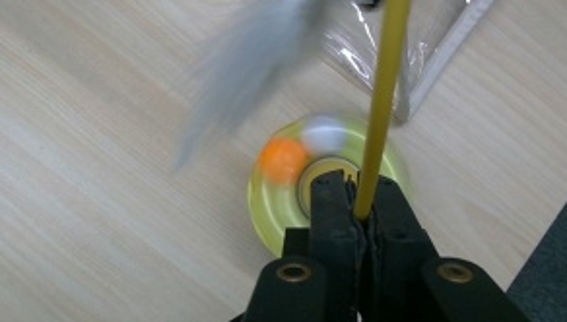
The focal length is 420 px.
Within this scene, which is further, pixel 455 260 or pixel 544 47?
pixel 544 47

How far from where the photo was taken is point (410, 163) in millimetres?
273

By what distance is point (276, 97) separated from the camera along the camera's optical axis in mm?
275

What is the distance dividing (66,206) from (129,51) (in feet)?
0.339

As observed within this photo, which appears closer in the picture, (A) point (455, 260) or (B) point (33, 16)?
(A) point (455, 260)

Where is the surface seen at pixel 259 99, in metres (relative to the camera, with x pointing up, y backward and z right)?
(0.039, -0.275, -0.015)

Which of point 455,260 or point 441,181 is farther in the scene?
point 441,181

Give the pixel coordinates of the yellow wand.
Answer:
[385, 74]

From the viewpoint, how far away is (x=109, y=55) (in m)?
0.275

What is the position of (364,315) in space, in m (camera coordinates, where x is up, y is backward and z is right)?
(-0.032, -0.086, 0.017)

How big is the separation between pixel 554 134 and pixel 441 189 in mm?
91

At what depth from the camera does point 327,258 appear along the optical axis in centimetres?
8.1

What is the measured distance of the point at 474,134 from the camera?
27.7 cm

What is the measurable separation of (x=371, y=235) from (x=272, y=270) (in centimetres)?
2.4

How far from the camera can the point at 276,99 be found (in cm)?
27.5

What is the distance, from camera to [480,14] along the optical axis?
28.0cm

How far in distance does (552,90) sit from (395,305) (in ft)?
0.900

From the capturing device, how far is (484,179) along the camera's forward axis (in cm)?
27.4
